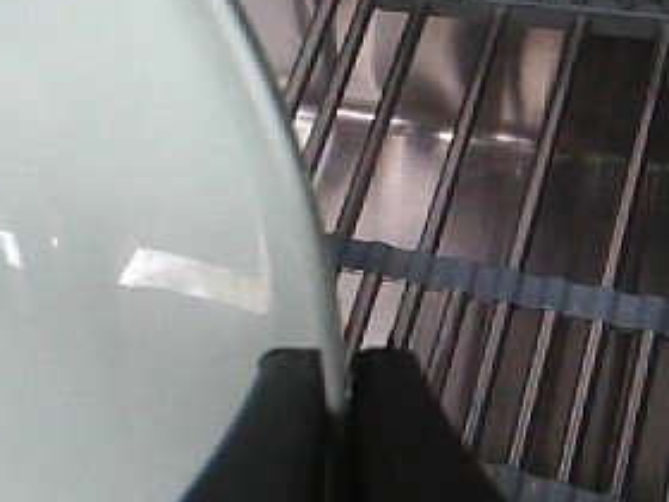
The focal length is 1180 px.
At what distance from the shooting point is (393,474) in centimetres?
9.3

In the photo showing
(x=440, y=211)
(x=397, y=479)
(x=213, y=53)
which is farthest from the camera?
(x=440, y=211)

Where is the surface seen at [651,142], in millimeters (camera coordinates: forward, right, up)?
(429, 115, 40)

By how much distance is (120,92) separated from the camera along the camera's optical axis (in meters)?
0.150

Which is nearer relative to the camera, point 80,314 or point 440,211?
point 80,314

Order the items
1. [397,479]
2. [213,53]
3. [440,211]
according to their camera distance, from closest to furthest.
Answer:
[397,479], [213,53], [440,211]

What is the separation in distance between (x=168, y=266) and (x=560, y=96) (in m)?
0.316

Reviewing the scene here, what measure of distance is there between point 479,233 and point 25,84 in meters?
0.302

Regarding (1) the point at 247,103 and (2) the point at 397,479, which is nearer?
(2) the point at 397,479

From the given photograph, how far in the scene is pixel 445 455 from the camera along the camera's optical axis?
9.5 cm

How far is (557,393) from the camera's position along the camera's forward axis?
0.419 metres

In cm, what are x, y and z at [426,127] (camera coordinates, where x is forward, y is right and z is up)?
(46.7, 3.6, 4.9)

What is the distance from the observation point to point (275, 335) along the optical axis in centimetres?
15.0

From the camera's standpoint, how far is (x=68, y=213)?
15.5 centimetres

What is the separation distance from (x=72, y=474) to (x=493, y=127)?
1.063ft

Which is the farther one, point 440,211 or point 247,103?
point 440,211

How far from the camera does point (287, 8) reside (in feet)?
1.648

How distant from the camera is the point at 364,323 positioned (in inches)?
17.26

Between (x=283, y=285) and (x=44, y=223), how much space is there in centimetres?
3.4

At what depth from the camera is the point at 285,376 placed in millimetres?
109

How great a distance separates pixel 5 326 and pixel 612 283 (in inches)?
11.32

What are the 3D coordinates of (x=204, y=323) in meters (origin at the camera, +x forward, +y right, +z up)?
(0.152, -0.017, -0.009)

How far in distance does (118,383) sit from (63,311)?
0.47 inches
